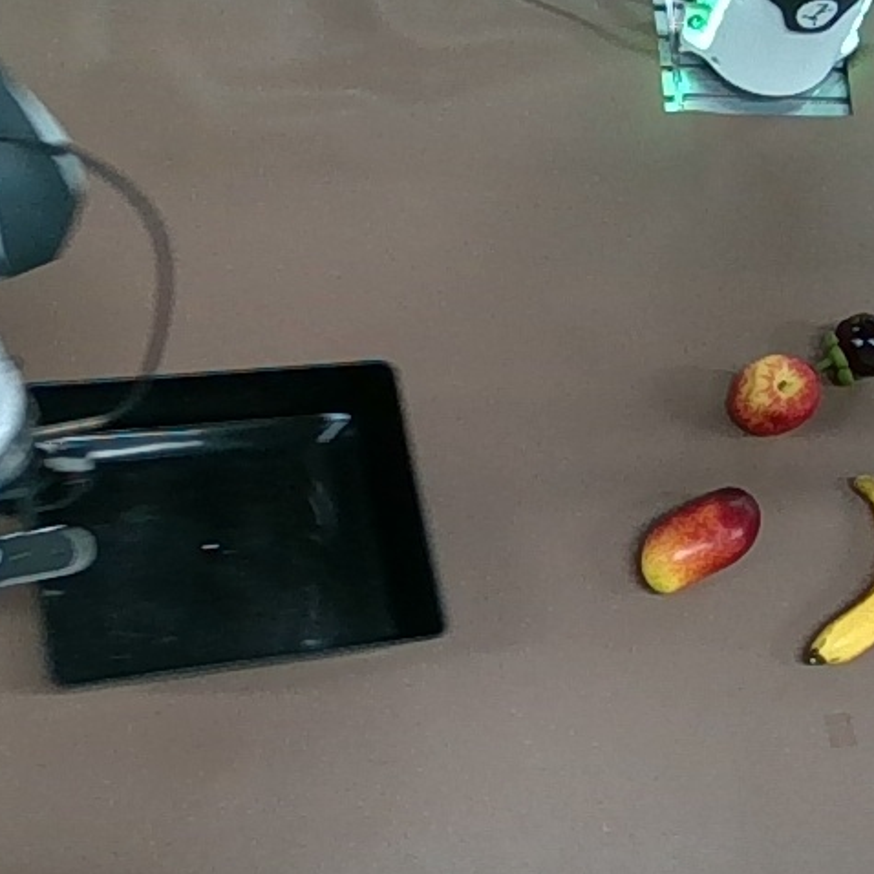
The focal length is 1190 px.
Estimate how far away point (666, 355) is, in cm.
116.1
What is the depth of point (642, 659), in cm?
106.4
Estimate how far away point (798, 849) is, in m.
1.01
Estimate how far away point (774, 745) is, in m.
1.04
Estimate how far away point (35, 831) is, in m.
1.02
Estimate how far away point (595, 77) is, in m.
1.26
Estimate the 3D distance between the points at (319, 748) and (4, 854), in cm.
28.2
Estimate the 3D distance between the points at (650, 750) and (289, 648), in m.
0.33
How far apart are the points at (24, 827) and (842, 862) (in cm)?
69.4
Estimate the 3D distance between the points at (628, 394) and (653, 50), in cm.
40.9
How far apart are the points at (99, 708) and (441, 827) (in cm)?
31.3
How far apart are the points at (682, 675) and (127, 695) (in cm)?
49.4
